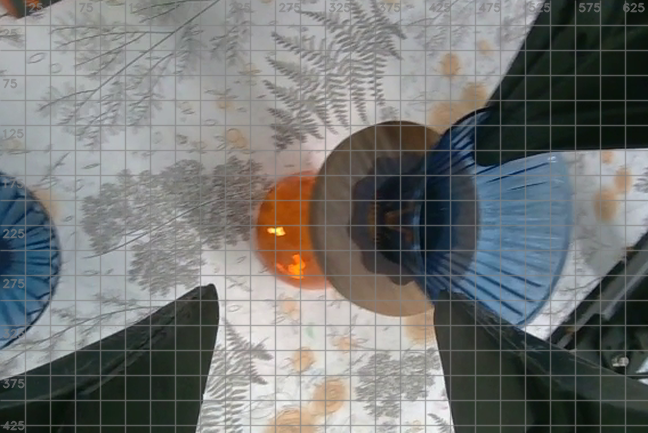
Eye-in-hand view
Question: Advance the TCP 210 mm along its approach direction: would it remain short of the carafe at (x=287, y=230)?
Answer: no

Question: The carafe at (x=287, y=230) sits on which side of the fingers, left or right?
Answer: left

